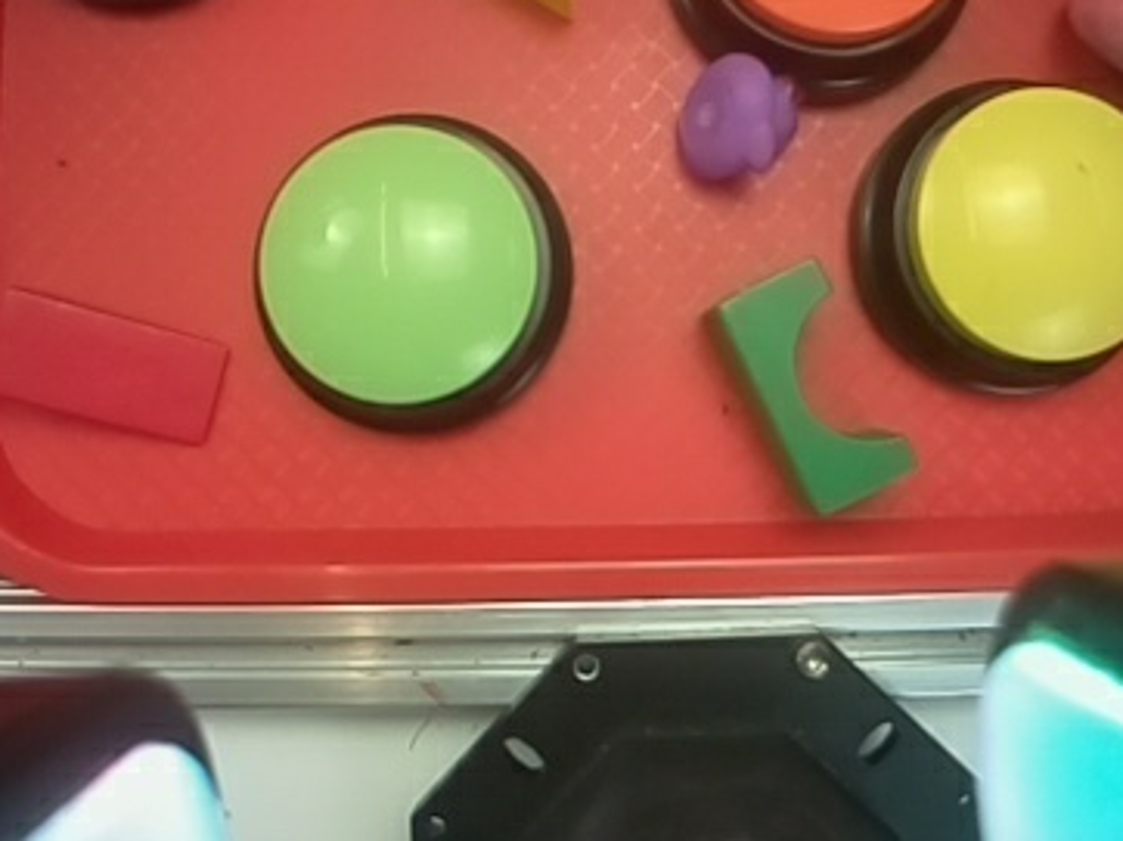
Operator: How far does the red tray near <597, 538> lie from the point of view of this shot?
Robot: Close to 283 mm.
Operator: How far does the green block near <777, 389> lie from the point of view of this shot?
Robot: Close to 259 mm.
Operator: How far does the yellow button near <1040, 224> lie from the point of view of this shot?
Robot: Close to 251 mm.
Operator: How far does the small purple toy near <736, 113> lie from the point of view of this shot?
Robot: Close to 261 mm.
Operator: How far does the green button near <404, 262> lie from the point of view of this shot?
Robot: Close to 251 mm.
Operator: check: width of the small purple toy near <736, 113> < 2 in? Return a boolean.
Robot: true
